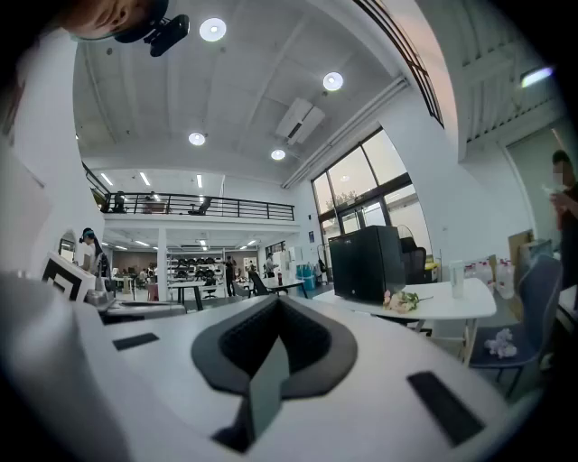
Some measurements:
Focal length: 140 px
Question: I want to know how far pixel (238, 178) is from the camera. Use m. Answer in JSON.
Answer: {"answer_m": 6.229}

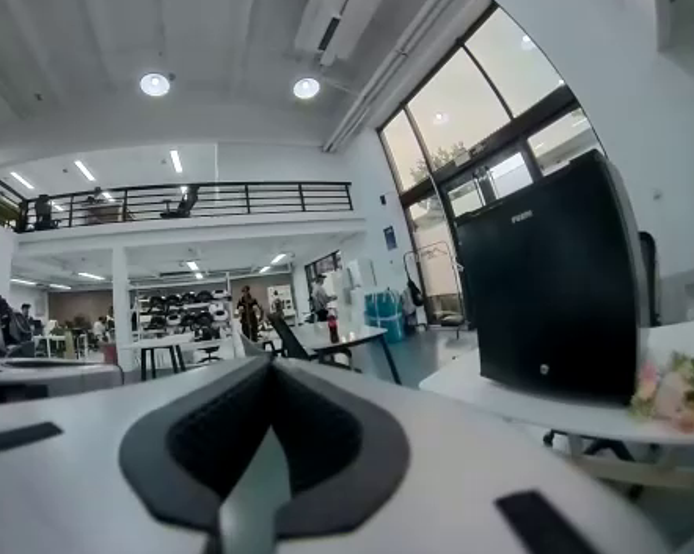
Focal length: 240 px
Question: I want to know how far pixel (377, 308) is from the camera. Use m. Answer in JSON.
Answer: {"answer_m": 4.636}

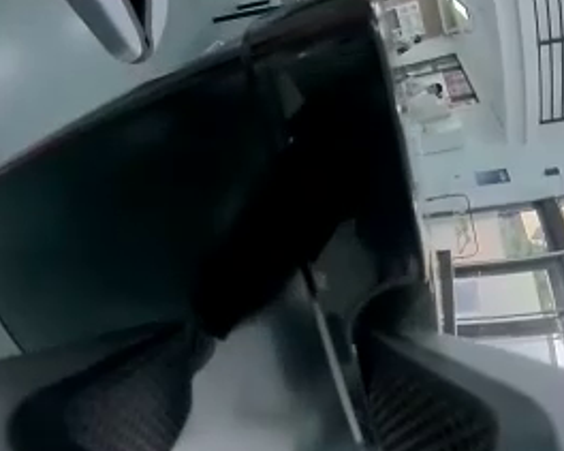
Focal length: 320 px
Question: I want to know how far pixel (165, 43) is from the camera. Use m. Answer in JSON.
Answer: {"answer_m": 1.611}

